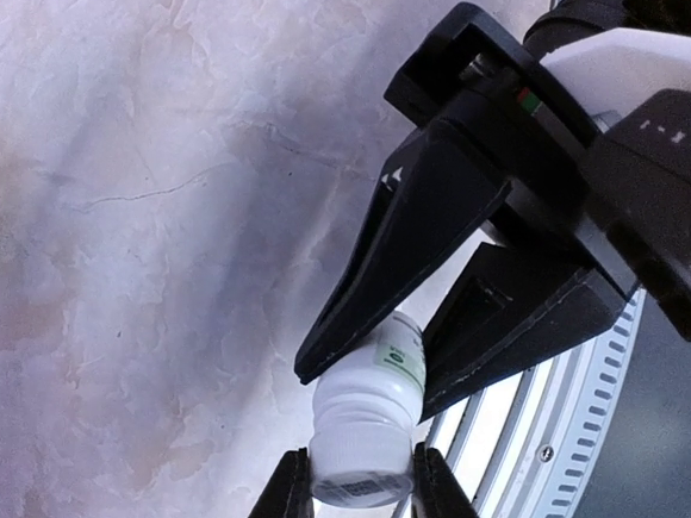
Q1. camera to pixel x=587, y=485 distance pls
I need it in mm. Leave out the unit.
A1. 221

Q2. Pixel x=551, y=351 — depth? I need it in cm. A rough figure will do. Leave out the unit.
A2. 10

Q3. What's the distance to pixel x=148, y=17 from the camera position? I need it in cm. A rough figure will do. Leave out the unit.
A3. 19

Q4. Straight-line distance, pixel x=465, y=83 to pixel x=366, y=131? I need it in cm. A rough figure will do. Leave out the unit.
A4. 12

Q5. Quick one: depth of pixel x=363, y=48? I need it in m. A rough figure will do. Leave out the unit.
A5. 0.21

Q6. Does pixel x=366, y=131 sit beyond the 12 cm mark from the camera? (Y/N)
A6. Y

